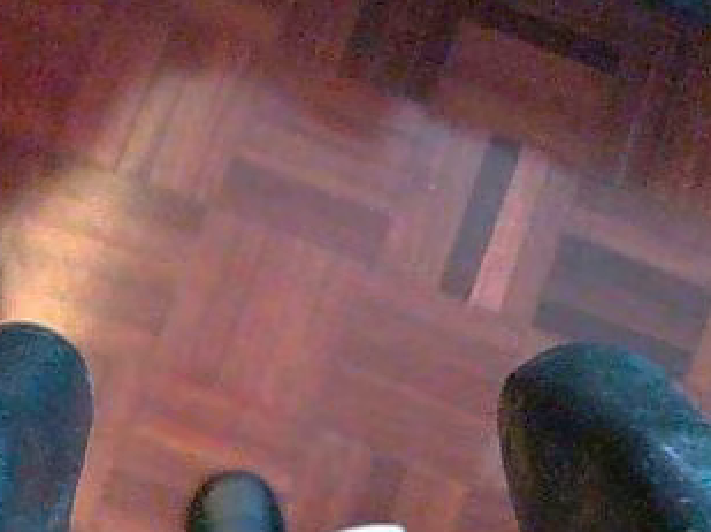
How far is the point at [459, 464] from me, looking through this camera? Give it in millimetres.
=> Around 681 millimetres.
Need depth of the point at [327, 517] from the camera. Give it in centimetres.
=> Around 65.8 centimetres.
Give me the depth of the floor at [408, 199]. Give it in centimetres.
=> Around 70.1 centimetres.
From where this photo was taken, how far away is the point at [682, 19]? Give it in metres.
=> Around 0.754 metres.
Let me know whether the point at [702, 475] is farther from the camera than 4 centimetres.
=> Yes.
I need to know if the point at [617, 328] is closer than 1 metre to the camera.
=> Yes.
